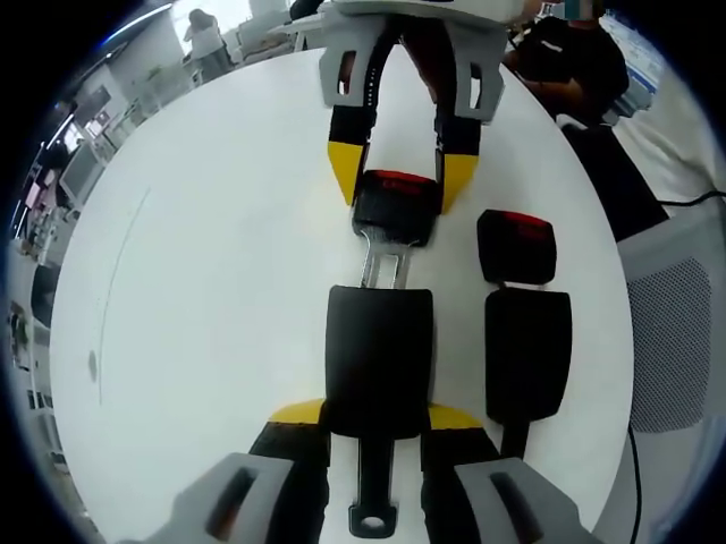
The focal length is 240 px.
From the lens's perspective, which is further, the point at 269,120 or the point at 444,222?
the point at 269,120

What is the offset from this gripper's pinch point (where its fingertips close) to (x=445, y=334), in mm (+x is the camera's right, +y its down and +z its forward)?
(37, -33, 13)

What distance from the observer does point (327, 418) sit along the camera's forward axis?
8.9 centimetres

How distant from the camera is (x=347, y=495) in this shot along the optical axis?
0.101 meters

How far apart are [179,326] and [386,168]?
7.56 inches

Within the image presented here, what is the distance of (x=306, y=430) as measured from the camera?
0.248 feet

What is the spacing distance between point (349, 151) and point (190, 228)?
146mm

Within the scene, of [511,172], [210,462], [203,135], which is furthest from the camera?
[203,135]

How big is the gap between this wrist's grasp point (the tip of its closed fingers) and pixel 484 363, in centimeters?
6.4

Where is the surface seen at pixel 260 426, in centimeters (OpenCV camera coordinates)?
(-6.5, 8.0, 11.2)

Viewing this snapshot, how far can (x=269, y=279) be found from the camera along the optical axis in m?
0.139

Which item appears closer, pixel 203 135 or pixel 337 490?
pixel 337 490

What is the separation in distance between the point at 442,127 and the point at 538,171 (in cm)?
13.8

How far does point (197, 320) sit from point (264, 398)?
0.071 m

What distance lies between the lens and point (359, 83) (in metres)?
0.092

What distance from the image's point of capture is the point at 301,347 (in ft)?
0.417

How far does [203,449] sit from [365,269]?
0.164m

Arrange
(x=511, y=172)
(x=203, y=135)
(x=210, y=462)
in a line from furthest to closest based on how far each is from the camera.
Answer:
(x=203, y=135) > (x=511, y=172) > (x=210, y=462)

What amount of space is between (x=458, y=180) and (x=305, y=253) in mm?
103

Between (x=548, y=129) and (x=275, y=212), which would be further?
(x=548, y=129)

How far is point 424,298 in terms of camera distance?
0.102 meters

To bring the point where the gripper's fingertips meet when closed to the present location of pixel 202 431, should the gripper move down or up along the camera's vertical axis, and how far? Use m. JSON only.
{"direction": "down", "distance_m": 0.034}

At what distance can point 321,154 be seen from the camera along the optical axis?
17.0 cm

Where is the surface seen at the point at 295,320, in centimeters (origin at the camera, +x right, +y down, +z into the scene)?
(-4.4, 1.8, 13.2)

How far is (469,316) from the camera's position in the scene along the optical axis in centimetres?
13.1

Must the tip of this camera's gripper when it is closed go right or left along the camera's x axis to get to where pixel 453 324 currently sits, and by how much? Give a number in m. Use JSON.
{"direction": "right", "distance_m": 0.042}

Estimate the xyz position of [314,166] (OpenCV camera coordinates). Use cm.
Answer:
(-4.5, -9.6, 16.6)
